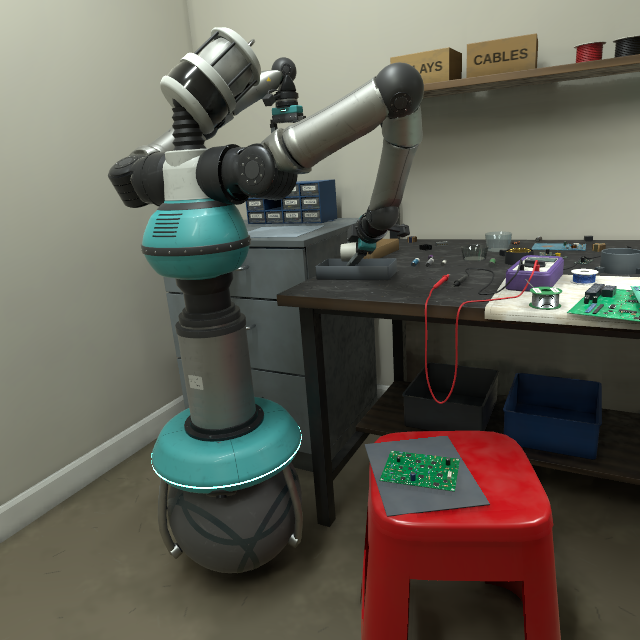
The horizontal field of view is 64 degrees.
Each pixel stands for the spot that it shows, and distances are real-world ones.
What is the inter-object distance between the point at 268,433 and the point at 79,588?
0.65m

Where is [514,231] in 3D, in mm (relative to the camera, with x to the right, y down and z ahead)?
(640, -291, 1686)

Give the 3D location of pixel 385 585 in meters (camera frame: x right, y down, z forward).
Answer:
(0.108, 0.436, 0.841)

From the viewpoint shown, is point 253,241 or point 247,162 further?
point 253,241

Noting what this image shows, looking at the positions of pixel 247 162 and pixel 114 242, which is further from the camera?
pixel 114 242

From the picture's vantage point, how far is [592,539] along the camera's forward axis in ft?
4.38

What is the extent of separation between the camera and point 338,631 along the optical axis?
3.698ft

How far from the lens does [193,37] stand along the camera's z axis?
6.627 feet

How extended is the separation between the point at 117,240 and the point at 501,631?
5.252 ft

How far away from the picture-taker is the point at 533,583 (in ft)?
2.64

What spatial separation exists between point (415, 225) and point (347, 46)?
25.74 inches

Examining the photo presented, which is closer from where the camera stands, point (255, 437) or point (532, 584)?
point (532, 584)

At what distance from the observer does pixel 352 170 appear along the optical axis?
6.169 feet

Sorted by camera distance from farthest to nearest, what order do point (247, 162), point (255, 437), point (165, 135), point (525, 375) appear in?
point (525, 375) > point (165, 135) > point (255, 437) > point (247, 162)

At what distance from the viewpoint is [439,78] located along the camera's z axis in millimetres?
1480

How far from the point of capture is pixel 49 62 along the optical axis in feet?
4.98

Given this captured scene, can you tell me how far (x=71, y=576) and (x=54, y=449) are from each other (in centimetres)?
43.5

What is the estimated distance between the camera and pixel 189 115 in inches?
40.78

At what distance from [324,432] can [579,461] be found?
0.69 metres

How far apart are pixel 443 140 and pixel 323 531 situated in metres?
1.28

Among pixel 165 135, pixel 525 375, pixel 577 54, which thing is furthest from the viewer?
pixel 525 375

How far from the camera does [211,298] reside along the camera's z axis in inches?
43.90

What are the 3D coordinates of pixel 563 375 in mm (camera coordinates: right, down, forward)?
(832, 190, 1750)
